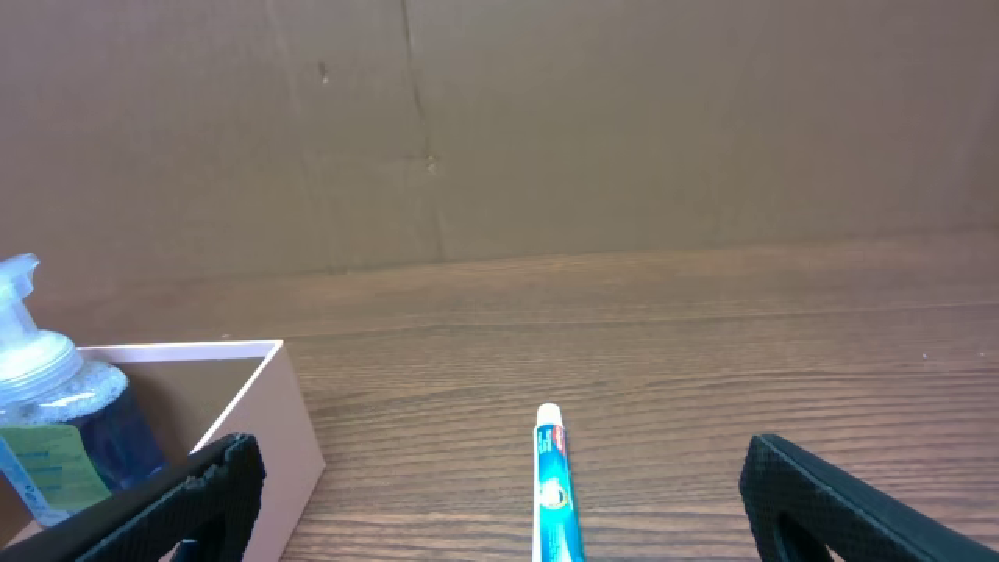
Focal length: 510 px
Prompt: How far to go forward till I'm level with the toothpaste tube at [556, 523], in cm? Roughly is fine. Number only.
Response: 12

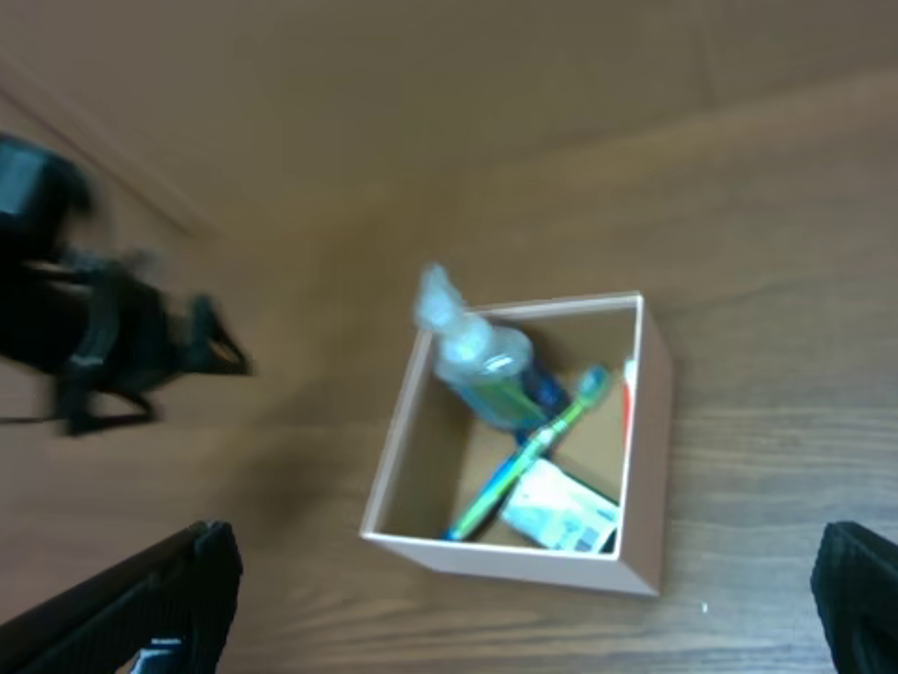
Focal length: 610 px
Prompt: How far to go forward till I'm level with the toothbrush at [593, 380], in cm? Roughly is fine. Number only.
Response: 38

